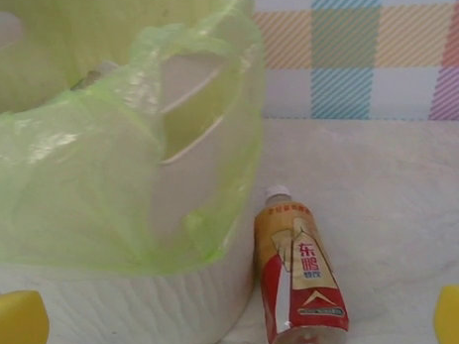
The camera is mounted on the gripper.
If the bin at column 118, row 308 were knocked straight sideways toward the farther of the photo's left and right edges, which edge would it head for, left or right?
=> right
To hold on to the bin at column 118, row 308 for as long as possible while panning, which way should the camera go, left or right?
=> left
